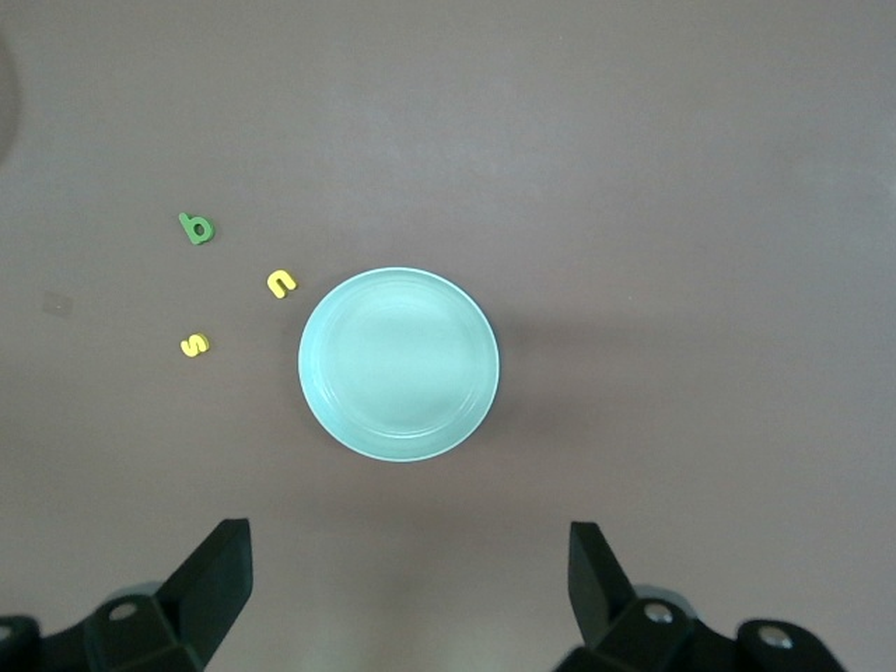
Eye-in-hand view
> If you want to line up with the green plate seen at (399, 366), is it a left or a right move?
left
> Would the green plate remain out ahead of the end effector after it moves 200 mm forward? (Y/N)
Y
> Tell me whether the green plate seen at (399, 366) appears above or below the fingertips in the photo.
above
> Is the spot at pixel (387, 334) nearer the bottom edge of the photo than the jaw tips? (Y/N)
N
